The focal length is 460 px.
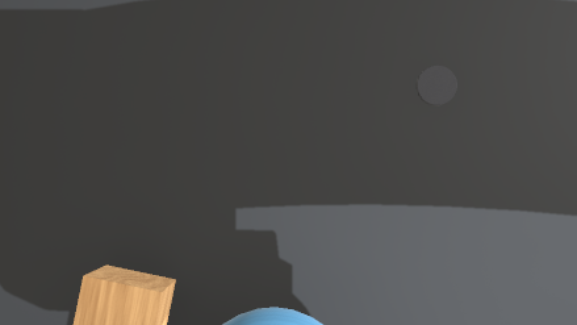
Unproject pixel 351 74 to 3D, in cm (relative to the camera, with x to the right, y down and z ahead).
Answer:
(2.9, -4.0, 21.6)

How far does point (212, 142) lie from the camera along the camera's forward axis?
0.213 meters

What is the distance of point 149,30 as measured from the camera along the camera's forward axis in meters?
0.215

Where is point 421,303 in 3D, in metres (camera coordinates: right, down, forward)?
(0.060, 0.064, 0.212)

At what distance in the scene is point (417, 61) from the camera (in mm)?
217

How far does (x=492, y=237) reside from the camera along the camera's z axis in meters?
0.214

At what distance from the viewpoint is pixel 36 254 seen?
0.686 feet

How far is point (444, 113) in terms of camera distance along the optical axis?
0.216 metres

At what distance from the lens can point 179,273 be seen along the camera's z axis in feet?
0.690

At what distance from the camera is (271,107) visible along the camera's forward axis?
0.215 m

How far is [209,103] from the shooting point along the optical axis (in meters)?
0.214

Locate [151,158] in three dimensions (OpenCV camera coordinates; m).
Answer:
(-0.064, -0.002, 0.212)
